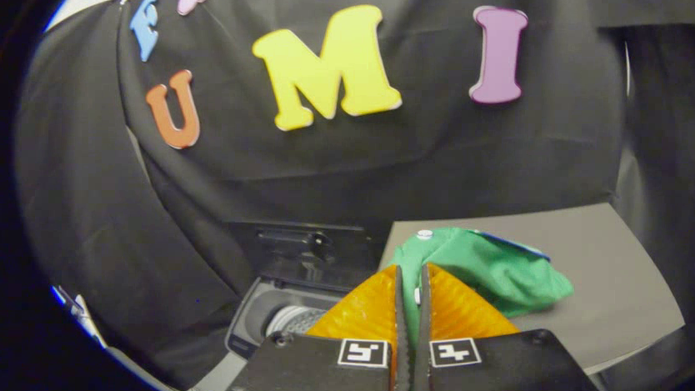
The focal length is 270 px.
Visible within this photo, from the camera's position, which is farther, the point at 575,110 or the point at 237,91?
the point at 237,91

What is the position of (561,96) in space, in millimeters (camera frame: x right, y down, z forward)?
(500, -263, 445)

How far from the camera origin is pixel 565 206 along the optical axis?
0.579 meters

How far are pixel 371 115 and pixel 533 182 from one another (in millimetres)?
491

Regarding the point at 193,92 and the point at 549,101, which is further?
the point at 193,92

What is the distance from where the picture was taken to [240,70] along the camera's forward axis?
645mm

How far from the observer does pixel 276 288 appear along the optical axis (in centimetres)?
63.0

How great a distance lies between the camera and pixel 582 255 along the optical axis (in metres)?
0.223

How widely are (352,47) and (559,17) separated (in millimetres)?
523

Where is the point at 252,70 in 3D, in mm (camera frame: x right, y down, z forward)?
(-290, -373, 637)

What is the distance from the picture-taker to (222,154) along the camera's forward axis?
840mm

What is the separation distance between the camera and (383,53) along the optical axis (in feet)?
1.753

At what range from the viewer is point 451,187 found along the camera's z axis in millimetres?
701

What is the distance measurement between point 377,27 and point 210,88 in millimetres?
552

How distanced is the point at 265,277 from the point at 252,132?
1.529 feet

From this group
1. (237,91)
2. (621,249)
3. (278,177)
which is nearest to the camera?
(621,249)

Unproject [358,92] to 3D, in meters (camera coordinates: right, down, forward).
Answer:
(0.018, -0.282, 0.604)

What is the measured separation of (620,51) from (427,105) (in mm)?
552

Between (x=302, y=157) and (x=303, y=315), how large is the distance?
500mm

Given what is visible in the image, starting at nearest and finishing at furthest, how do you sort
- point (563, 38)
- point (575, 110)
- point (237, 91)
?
point (563, 38) < point (575, 110) < point (237, 91)

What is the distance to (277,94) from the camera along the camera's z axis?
0.660 meters

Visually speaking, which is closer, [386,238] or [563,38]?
[563,38]

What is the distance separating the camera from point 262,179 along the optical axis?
854 mm
